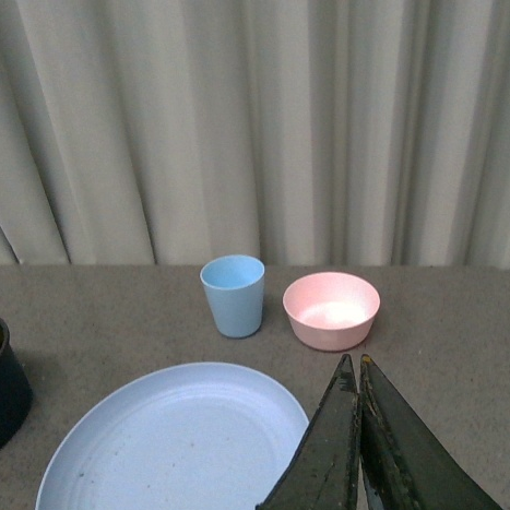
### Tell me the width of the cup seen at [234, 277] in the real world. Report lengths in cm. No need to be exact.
Close to 7 cm.

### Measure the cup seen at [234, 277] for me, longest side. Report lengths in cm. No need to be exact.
It's 10 cm long.

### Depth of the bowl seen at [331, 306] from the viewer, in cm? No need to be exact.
59 cm or so.

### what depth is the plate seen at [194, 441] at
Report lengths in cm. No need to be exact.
It's about 40 cm away.

